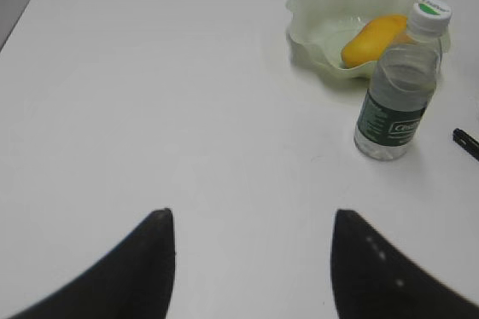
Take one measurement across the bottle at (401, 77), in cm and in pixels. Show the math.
True span ≈ 5.5 cm
Endpoints: (375, 69), (434, 88)
Span in the image = √((434 − 375)² + (88 − 69)²) = 62 px
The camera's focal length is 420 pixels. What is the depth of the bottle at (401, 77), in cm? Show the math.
Depth = focal length × true span ÷ span in the image = 420 × 5.5 ÷ 62 = 37.3 cm
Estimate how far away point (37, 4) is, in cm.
63.6
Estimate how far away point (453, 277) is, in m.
0.364
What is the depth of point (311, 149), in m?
0.457
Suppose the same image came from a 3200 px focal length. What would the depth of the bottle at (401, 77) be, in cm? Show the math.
Depth = focal length × true span ÷ span in the image = 3200 × 5.5 ÷ 62 = 283.9 cm
